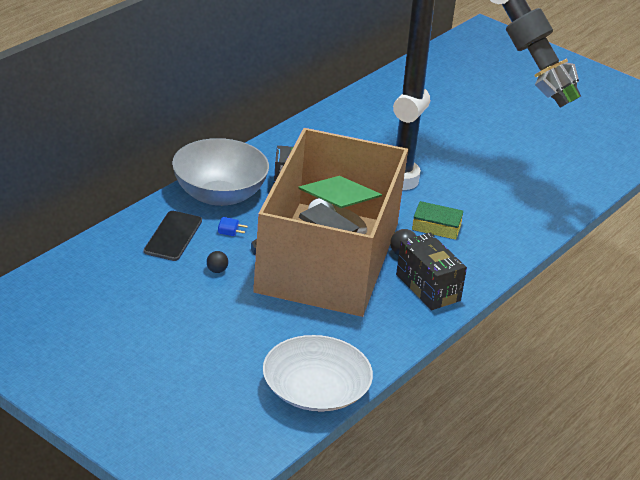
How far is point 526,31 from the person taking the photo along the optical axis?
8.110 feet

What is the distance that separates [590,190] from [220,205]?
75.9cm

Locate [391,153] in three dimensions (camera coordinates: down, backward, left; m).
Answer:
(-0.160, -2.555, -0.132)

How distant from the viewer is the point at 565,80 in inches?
98.76

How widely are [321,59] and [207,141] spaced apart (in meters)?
0.484

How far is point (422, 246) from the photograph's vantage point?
246.0cm

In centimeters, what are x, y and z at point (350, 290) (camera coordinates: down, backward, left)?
(8.7, -238.2, -5.3)

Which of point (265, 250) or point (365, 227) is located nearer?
point (265, 250)

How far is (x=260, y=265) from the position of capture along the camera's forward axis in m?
2.400

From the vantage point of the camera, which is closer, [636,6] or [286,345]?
[286,345]

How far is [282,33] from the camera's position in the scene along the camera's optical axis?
2.921 meters

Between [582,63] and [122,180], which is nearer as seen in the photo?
[122,180]

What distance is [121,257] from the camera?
8.170 feet

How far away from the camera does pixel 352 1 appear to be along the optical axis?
3.083 metres

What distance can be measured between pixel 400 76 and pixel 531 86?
0.299 m

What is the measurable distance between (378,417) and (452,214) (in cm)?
99.9

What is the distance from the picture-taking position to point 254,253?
8.285 feet
